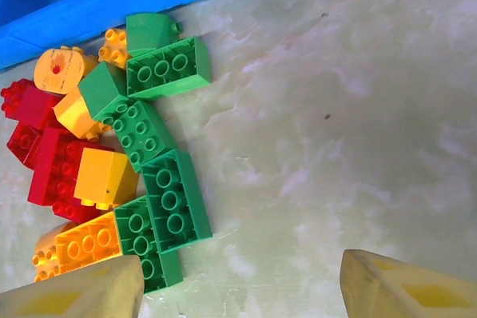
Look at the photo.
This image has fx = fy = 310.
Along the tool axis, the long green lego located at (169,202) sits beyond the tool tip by 11.0 cm.
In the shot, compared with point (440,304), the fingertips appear higher.
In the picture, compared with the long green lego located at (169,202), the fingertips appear lower.
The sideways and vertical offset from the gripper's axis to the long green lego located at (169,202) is 4.7 cm left and 5.3 cm down.
